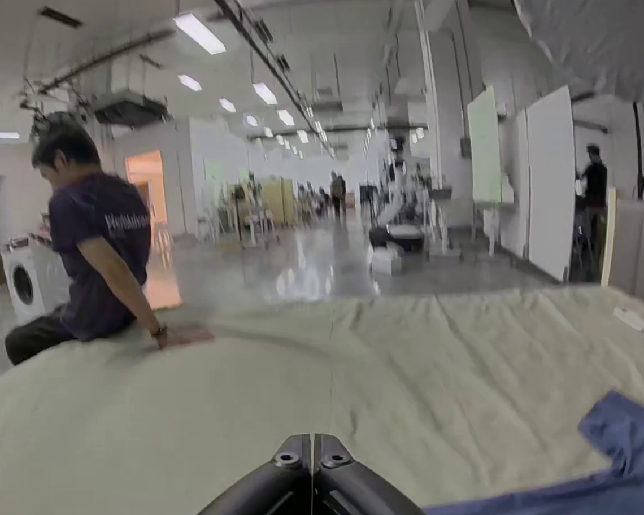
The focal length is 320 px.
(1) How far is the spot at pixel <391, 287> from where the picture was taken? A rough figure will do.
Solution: approx. 9 ft
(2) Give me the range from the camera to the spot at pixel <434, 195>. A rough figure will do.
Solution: approx. 13 ft
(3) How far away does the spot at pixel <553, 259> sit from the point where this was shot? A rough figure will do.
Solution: approx. 8 ft
